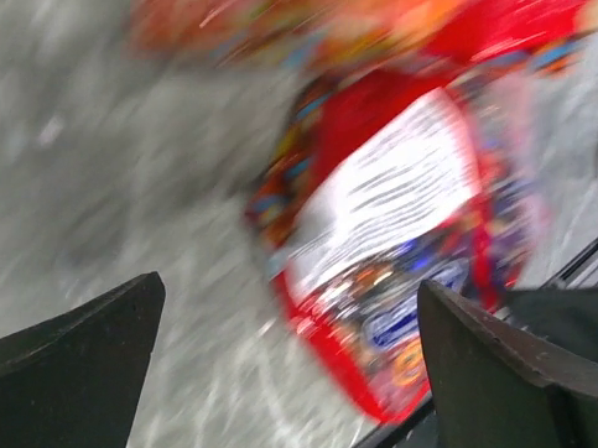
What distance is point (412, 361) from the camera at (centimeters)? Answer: 28.3 centimeters
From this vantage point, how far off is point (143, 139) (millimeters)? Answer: 190 millimeters
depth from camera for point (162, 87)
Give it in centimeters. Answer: 19.1 centimeters
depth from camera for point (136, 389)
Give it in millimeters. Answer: 130 millimeters
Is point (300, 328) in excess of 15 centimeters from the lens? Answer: yes
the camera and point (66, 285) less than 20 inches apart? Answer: yes
